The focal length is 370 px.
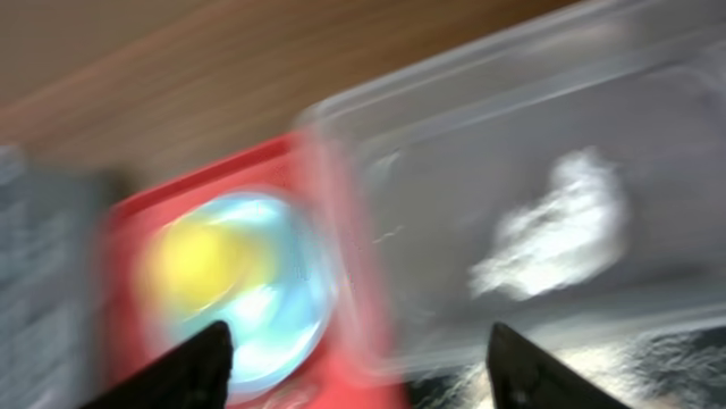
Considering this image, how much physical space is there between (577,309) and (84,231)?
0.485 metres

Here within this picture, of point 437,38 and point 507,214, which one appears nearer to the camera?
point 507,214

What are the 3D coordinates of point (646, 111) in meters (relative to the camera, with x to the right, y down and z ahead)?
(0.220, -0.070, 0.280)

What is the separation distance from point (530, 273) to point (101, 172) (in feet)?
1.635

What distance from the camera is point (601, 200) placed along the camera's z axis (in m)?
0.280

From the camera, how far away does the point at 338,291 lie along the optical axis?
1.094ft

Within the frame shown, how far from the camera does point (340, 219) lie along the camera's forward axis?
0.344 m

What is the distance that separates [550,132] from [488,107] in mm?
54

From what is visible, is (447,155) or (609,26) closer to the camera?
(609,26)

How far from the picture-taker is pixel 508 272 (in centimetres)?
29.3

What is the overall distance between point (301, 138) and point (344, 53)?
0.099 metres

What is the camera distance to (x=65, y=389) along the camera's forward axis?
34.6cm

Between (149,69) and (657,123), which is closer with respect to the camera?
(657,123)

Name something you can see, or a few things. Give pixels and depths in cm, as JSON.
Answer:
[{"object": "white napkin", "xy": [557, 232], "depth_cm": 28.6}]

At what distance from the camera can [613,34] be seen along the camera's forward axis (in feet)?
0.746

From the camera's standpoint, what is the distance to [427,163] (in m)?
0.328

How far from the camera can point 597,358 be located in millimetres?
264

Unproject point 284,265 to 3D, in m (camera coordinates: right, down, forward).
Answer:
(-0.068, 0.056, 0.329)
